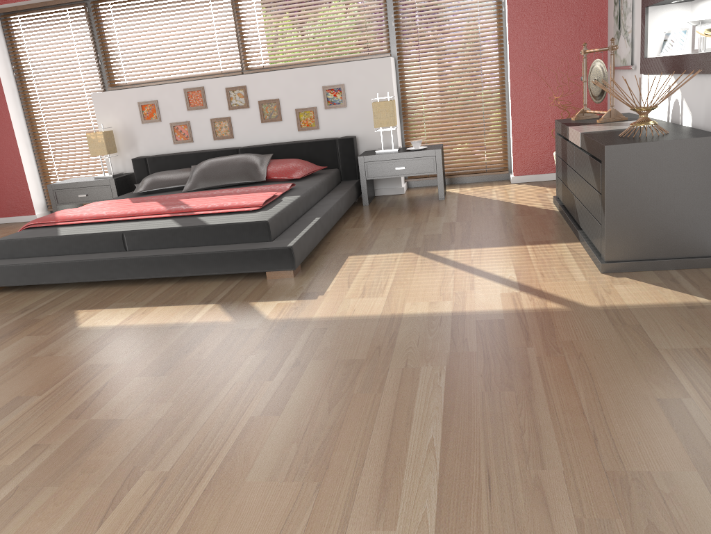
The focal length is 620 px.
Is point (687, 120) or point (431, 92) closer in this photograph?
point (687, 120)

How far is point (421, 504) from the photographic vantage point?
4.92ft

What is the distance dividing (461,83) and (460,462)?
14.9 ft

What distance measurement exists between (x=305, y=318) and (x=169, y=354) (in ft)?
2.01

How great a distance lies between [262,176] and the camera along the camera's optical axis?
503 cm

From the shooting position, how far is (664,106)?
12.3 feet

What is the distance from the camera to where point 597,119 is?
410cm

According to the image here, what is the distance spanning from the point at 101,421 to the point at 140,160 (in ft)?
13.8

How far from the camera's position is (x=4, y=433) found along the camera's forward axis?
208 centimetres

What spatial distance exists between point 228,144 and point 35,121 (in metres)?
2.20

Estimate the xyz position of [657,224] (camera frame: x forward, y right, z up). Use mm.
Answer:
(2878, 1410, 196)

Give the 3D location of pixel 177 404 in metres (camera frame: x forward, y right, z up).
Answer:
(2.14, -0.62, -0.48)

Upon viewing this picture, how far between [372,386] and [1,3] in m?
5.89

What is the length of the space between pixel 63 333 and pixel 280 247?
117 cm

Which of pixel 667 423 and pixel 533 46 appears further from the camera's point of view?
pixel 533 46

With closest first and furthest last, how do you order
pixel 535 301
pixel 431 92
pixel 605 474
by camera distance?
pixel 605 474 → pixel 535 301 → pixel 431 92

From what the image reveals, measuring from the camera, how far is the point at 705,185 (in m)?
2.79

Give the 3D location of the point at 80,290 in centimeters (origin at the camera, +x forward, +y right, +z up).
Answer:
(368, -164, -14)

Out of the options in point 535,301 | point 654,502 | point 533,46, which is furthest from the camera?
point 533,46

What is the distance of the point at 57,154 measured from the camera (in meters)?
6.43

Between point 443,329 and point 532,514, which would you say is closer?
point 532,514

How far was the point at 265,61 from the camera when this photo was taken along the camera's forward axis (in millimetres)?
5818

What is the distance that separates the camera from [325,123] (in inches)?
221
